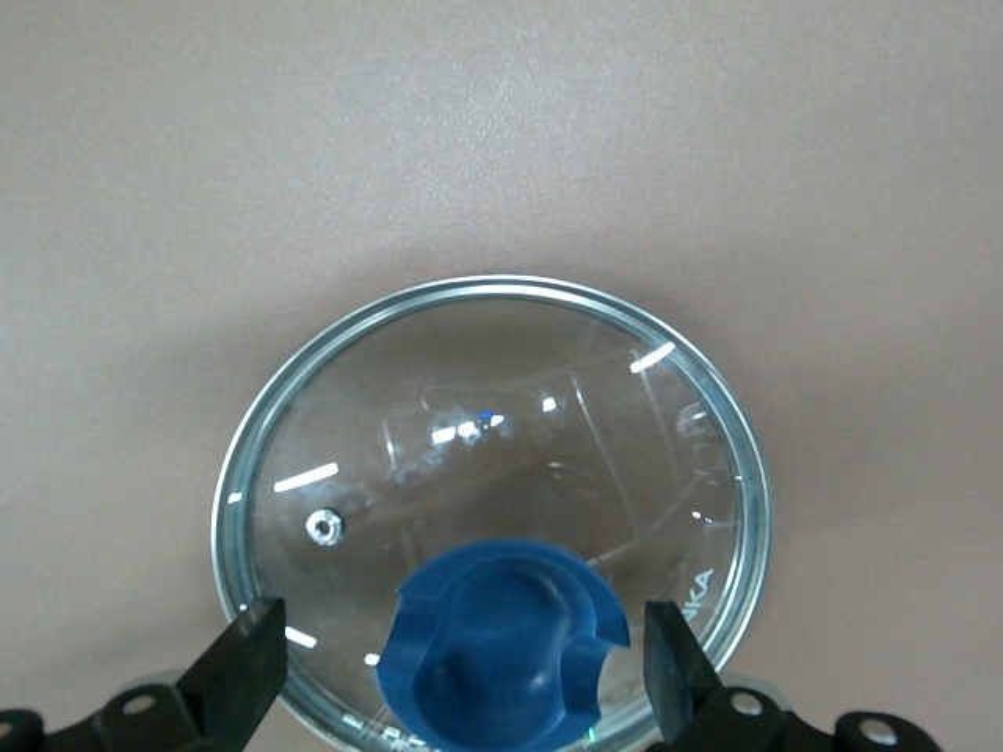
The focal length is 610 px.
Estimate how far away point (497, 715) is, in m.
0.14
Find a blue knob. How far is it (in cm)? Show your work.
Position in the image: (511, 650)
Endpoints: (395, 615), (600, 682)
Apparent span = √((600 - 395)² + (682 - 615)²) = 216 px
Physical span ≈ 5.2 cm
Distance = focal length · physical span / apparent span = 610 · 5.2 / 216 = 14.7 cm
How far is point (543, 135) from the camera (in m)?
0.17
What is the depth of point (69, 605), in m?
0.19
